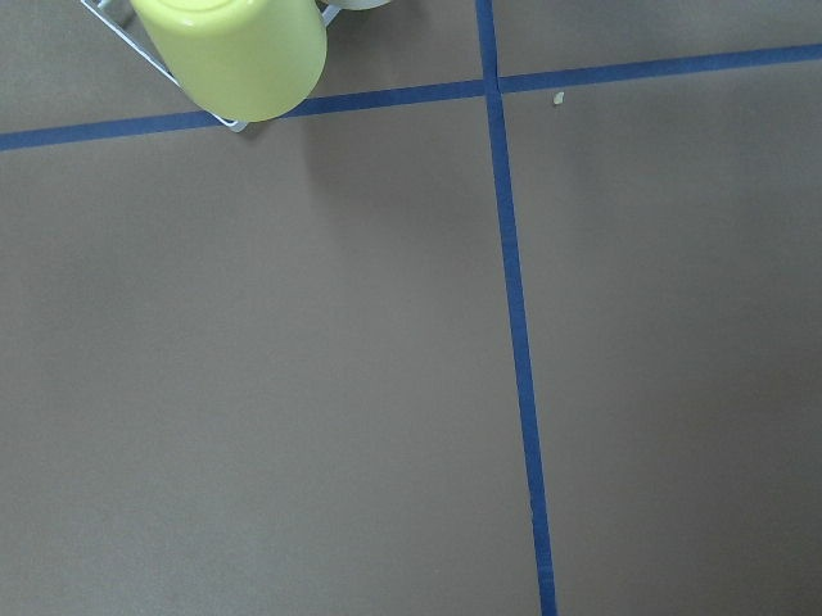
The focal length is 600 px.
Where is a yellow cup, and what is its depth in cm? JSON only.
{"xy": [247, 58], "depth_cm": 23.0}
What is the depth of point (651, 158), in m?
0.37
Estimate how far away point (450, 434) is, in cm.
37.1
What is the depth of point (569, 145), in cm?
36.5
